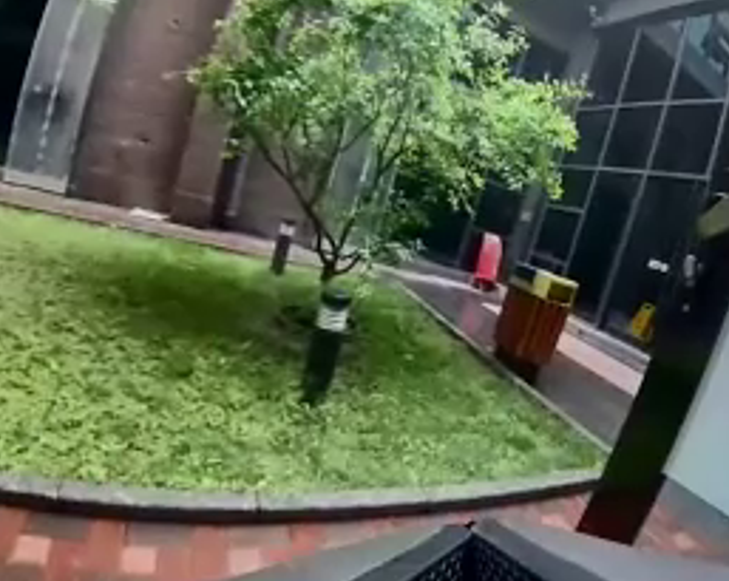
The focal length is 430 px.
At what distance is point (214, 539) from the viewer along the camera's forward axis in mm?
1164

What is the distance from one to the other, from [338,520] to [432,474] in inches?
18.60

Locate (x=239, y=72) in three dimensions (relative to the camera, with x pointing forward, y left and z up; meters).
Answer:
(2.359, 0.758, 1.254)

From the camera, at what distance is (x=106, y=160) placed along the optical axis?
212.83 inches

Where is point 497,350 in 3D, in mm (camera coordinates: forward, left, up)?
(3453, -1112, -510)

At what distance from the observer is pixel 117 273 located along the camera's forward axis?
309.1 cm

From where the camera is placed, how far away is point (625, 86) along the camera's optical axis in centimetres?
516.1

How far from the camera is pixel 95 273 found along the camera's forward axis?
2.943 metres

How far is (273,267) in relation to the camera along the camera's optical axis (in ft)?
14.204

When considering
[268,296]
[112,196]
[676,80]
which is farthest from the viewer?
[112,196]

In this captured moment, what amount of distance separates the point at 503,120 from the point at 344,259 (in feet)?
4.678

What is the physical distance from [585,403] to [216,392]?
2387 mm

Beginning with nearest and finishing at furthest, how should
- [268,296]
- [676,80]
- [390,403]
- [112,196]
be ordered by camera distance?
[390,403]
[268,296]
[676,80]
[112,196]

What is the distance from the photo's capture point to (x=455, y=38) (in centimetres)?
213.2

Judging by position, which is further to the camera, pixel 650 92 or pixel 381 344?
pixel 650 92

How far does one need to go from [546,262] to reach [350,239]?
14.809 ft

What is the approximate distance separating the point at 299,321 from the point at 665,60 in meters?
5.837

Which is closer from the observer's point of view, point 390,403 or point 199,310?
point 390,403

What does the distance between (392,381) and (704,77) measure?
5.430m

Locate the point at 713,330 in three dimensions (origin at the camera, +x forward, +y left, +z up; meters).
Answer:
(0.391, -0.400, -0.047)

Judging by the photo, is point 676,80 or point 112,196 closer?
point 676,80

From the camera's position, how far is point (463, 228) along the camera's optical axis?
22.762 ft

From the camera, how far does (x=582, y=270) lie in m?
5.630
